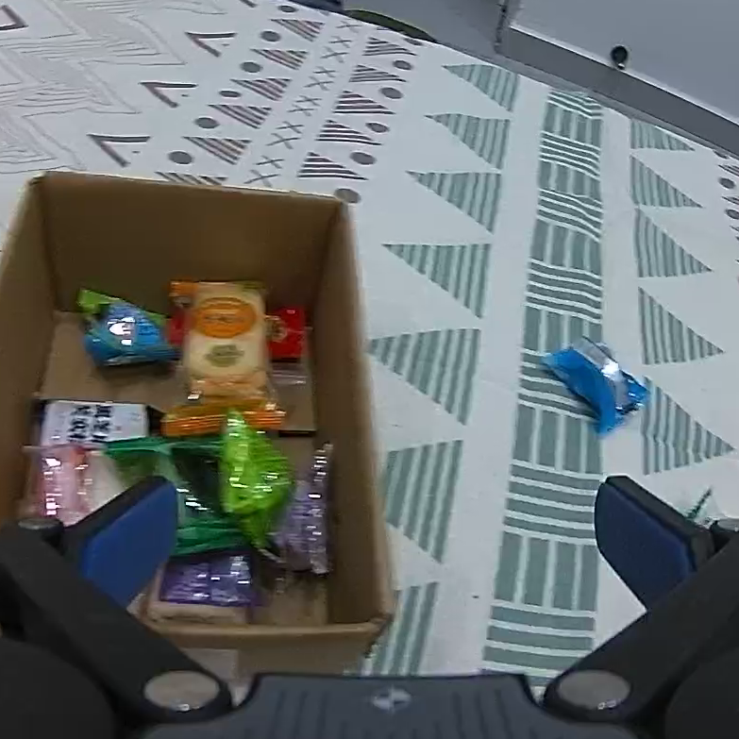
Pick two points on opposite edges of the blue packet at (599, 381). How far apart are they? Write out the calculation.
True span ≈ 5.4 cm
Edge pixels: (570, 345), (627, 415)
Span in the image = √((627 − 570)² + (415 − 345)²) = 90 px
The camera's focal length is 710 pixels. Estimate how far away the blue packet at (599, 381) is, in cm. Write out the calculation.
Depth = focal length × true span ÷ span in the image = 710 × 5.4 ÷ 90 = 42.6 cm
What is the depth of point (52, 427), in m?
0.28
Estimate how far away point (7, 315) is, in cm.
26.4
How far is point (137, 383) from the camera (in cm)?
33.5
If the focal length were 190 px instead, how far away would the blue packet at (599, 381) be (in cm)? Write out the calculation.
Depth = focal length × true span ÷ span in the image = 190 × 5.4 ÷ 90 = 11.4 cm
